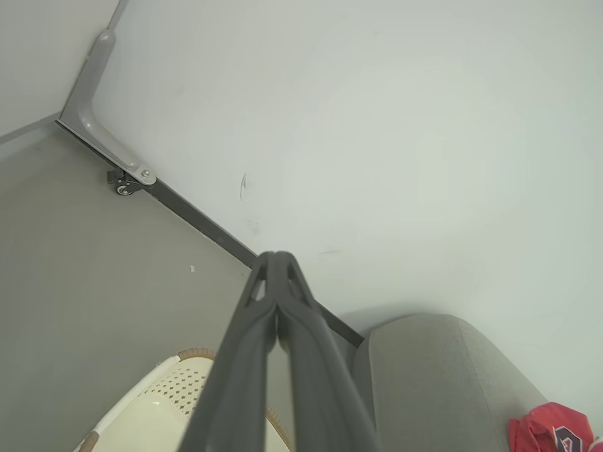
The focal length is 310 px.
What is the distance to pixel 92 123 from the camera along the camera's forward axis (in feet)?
1.756

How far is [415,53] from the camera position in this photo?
1.584 ft

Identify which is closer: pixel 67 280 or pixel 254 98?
pixel 67 280

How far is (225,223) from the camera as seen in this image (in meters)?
0.717

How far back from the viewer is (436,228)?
2.204 feet

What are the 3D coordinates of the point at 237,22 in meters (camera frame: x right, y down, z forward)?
(-0.102, -0.327, 0.473)

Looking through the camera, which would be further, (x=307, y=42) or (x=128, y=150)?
(x=128, y=150)

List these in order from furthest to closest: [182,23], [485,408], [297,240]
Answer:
[297,240] → [485,408] → [182,23]

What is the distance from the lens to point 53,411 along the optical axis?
35.8 cm

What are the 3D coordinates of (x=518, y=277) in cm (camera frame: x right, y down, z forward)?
(49.7, 11.9, 72.7)

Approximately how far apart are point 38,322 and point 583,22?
0.892 m

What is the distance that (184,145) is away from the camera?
1.984 ft

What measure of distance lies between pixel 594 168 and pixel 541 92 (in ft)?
0.630

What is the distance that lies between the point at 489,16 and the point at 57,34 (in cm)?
60.4

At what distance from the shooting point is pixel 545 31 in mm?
451

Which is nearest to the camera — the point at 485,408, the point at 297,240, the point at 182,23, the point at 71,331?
the point at 71,331

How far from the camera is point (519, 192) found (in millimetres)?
605

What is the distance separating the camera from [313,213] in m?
0.680

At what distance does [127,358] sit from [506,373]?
72.9cm

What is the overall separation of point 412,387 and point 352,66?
634mm

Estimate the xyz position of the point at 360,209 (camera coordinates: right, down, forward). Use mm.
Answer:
(126, -35, 661)

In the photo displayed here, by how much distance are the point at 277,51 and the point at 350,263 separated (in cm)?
48.7
